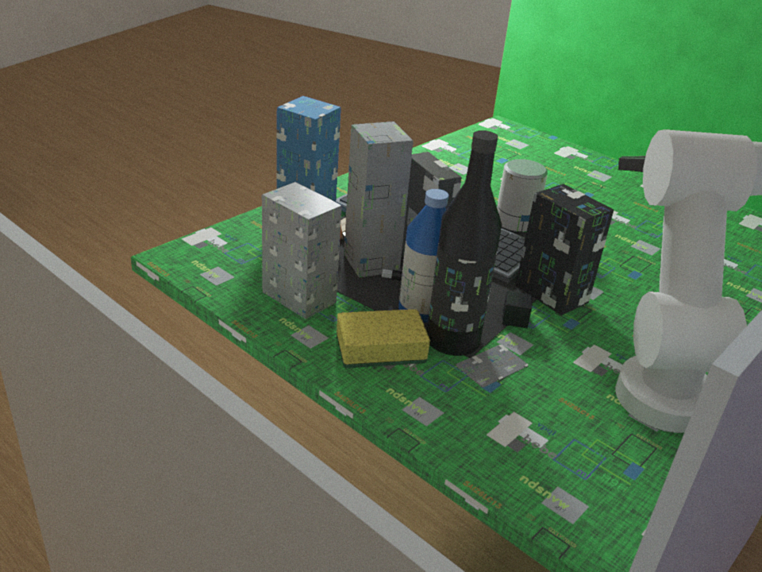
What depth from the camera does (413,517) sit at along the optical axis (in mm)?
1753

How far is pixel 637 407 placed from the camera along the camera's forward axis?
0.96m

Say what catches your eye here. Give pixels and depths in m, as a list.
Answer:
- box (300, 249): 1.036 m
- can (519, 193): 1.301 m

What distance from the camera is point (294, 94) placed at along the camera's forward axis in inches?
156.09

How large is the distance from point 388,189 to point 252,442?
541mm

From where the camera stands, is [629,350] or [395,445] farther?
[629,350]

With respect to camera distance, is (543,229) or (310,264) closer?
(310,264)

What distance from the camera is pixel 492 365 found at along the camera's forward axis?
1.03 m

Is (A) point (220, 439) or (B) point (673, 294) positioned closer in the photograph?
(A) point (220, 439)

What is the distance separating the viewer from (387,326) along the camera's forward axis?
1026 millimetres

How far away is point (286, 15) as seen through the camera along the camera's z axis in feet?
16.69

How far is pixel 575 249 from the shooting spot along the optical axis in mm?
1084

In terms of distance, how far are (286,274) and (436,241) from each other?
0.21 m

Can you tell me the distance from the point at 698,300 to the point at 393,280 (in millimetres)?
454

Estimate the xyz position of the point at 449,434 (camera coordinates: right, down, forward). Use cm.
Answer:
(8.2, 17.7, 91.9)

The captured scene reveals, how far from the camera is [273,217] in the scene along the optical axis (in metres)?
1.05

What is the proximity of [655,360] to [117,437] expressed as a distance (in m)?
0.63

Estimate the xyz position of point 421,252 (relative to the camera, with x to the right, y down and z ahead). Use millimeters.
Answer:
(54, -45, 1042)
